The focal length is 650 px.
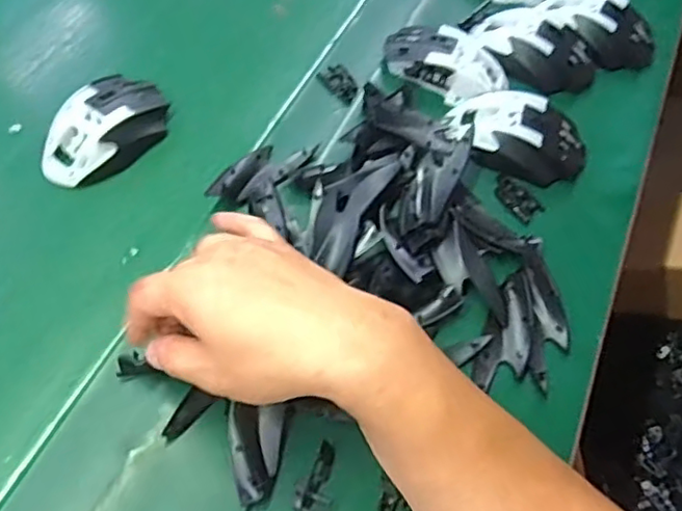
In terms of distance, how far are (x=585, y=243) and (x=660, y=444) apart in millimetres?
504

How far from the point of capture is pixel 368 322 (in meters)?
0.33

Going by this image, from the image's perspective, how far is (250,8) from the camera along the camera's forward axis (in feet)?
2.05

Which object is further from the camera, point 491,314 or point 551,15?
point 551,15

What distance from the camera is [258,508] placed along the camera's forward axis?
40.1 cm

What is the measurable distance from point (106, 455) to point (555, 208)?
384mm

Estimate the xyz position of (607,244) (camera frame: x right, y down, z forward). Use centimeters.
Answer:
(21.0, -1.0, 52.4)

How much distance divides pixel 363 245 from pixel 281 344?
0.16 m

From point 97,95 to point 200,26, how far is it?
14.7 centimetres

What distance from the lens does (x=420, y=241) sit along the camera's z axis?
0.48 meters

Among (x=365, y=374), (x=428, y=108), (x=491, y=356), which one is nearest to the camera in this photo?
(x=365, y=374)

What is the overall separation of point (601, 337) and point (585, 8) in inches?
13.03

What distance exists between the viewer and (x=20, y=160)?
51.4 cm

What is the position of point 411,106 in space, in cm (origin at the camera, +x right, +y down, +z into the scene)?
(6.1, -13.1, 55.8)

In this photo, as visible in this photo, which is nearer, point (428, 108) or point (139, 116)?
point (139, 116)

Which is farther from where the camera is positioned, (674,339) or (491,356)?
(674,339)

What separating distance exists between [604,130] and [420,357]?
371 mm

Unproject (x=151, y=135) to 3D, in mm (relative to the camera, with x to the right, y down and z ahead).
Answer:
(-158, -101, 525)

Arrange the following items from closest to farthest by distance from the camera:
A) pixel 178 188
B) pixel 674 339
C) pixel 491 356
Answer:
pixel 491 356 < pixel 178 188 < pixel 674 339

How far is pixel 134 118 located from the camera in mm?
517

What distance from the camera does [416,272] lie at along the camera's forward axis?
18.23 inches

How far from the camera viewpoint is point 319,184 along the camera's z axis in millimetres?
500

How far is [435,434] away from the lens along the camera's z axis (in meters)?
0.32
